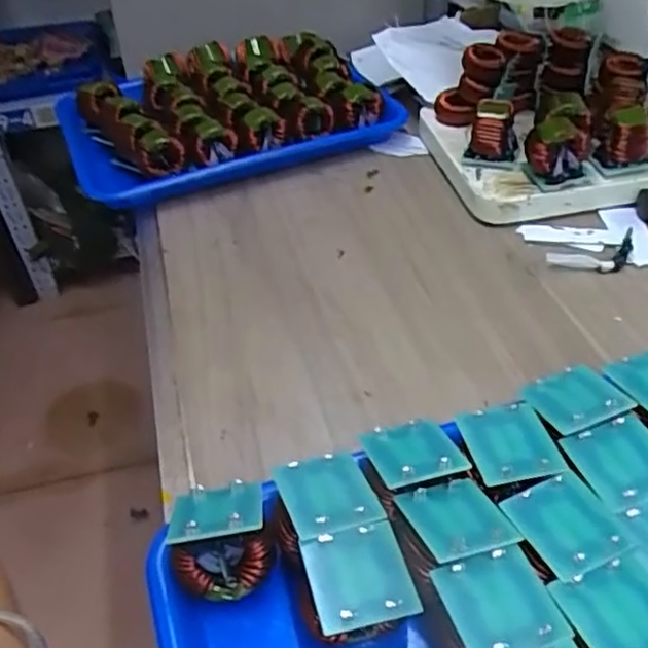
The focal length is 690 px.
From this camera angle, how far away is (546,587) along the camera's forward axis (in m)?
0.307

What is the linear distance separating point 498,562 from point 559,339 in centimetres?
22.6

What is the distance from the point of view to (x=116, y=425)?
145.5 cm

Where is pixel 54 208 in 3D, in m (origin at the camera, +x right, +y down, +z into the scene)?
(-0.677, -0.290, 1.733)

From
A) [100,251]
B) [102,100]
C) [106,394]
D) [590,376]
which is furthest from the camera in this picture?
[100,251]

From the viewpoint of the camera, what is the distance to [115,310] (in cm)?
179.8

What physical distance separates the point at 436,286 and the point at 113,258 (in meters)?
1.415

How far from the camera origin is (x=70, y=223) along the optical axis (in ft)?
5.734

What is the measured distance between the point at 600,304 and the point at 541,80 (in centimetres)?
29.2

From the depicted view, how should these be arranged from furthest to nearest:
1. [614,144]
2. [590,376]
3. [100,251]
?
[100,251] > [614,144] > [590,376]

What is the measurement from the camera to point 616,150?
58.7cm

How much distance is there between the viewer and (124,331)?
180.1 cm

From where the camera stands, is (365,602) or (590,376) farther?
(590,376)

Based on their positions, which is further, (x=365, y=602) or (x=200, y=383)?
(x=200, y=383)

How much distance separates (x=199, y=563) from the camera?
33.1 centimetres

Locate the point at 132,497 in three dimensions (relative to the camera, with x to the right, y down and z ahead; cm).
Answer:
(-36.4, 32.9, 131.2)

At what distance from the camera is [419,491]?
1.141 feet

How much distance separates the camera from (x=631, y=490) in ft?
1.109

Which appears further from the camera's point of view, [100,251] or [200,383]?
[100,251]

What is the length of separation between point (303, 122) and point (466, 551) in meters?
0.488

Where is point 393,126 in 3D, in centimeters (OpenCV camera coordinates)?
(7.2, -20.4, 71.3)

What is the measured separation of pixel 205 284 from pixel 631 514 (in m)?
0.359

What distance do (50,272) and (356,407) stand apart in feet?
4.990
